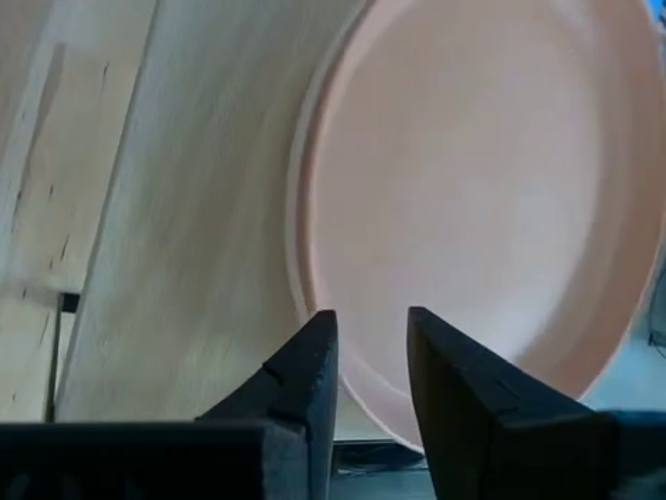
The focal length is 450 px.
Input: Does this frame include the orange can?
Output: No.
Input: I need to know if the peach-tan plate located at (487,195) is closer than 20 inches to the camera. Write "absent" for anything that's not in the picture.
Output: Yes.
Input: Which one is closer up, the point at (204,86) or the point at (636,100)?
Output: point at (204,86)
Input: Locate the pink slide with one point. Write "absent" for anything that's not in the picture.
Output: absent
